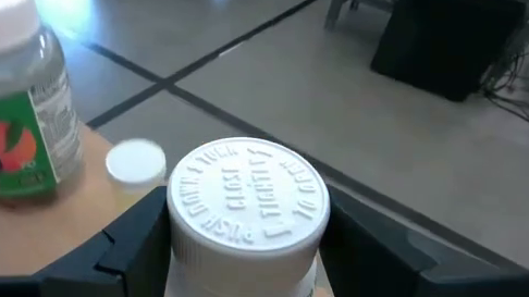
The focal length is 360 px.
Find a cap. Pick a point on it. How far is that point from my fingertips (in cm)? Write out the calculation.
Where the fingertips would meet: pixel (253, 205), depth ~ 10.9 cm
Cap: pixel (248, 196), depth ~ 9.1 cm
Forward = object depth - fingertip depth = 9.1 - 10.9 = -1.8 cm
Right of the fingertips ~ -0.3 cm
Down from the fingertips ~ -0.5 cm
Distance = sqrt(forward**2 + right**2 + down**2) = sqrt((-1.8)**2 + (-0.3)**2 + (-0.5)**2) = 1.9 cm
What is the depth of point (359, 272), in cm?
8.1
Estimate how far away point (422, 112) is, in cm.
200.6
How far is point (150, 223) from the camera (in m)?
0.079
